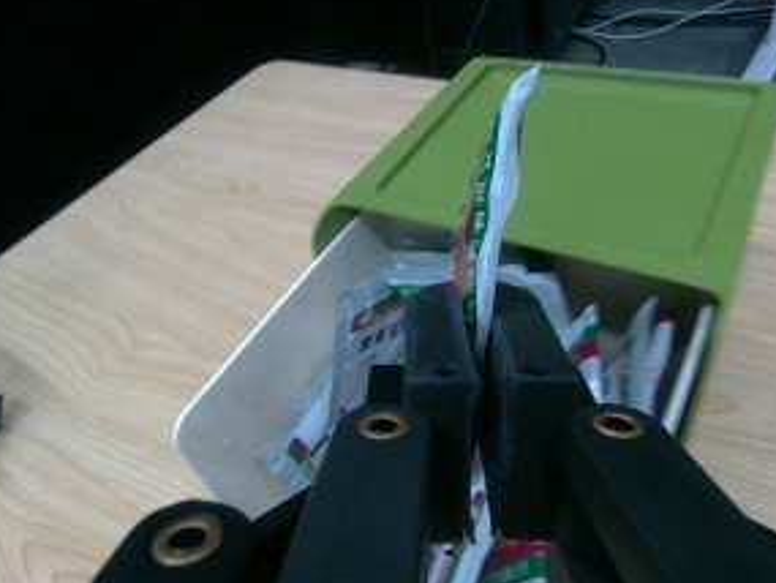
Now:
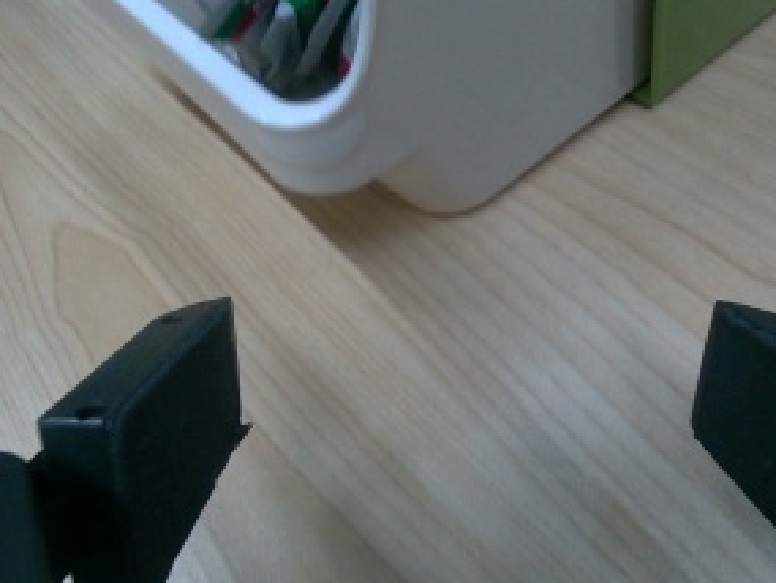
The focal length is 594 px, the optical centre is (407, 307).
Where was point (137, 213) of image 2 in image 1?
out of view
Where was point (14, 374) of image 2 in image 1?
out of view
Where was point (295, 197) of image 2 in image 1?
out of view
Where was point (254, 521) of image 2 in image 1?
out of view
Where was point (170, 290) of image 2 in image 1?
out of view
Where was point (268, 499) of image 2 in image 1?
out of view
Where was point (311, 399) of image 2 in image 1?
out of view
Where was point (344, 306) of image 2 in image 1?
out of view
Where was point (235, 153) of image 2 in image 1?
out of view
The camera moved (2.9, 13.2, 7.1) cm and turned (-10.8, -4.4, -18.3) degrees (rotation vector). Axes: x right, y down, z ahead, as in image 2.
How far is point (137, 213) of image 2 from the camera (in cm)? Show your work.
Match in image 1: out of view, so can't triangulate
Estimated depth: about 17.2 cm
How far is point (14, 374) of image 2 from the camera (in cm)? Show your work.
Match in image 1: out of view, so can't triangulate
Estimated depth: about 14.3 cm
